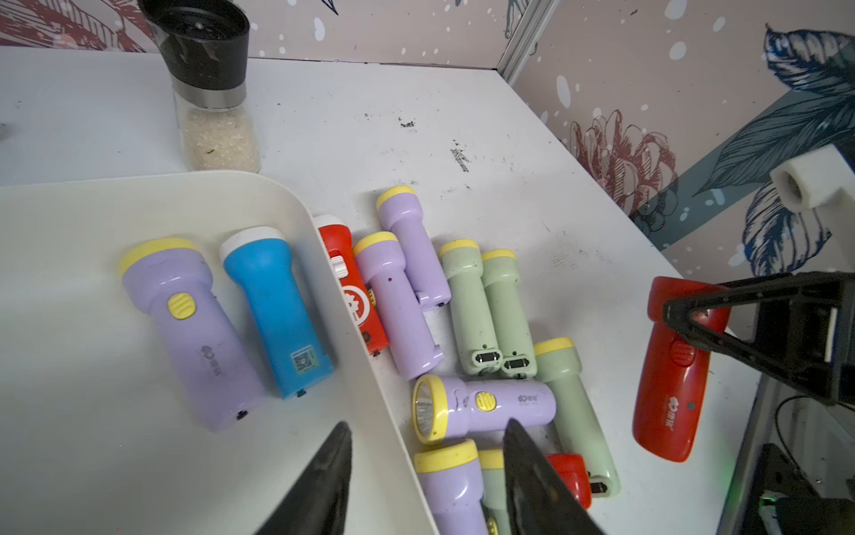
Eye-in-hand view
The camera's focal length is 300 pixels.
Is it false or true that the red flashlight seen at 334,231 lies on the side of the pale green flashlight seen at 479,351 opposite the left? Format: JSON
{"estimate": "false"}
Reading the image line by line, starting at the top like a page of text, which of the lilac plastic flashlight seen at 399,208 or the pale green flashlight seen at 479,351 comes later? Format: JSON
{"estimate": "the pale green flashlight"}
